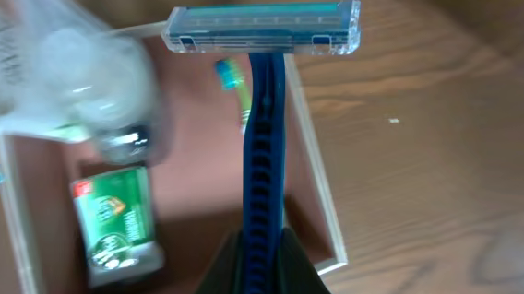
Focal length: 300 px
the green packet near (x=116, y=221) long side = 9.0 cm
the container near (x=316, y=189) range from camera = 21.4 cm
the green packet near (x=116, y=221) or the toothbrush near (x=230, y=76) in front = the green packet
